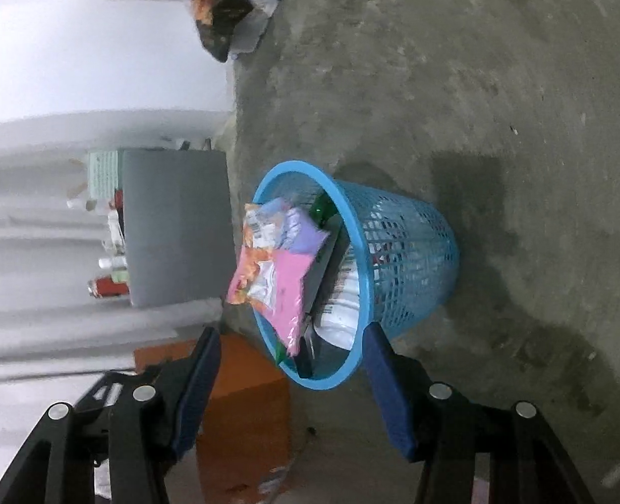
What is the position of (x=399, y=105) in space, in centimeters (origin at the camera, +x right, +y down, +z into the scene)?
(14.3, -22.9, 43.9)

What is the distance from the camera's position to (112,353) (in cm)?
101.1

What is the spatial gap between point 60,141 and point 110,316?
0.748m

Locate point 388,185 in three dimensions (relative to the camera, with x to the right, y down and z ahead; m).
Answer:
(0.127, -0.107, 0.483)

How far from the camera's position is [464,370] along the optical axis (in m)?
0.378

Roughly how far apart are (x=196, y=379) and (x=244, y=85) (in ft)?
3.503

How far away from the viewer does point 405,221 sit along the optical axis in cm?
31.1

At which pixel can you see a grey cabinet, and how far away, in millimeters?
(176, 225), 1011 millimeters

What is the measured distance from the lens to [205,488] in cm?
69.0

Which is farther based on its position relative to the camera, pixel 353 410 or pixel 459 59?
pixel 353 410

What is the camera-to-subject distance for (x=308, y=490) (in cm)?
79.8

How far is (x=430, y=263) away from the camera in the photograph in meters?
0.327

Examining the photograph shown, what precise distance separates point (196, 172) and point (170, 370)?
1096 mm

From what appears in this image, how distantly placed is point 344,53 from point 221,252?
796 millimetres

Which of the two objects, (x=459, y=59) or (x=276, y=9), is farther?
(x=276, y=9)

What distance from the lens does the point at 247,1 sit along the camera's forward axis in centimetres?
64.8

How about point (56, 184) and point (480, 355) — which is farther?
point (56, 184)

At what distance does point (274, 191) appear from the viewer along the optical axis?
37.9 cm
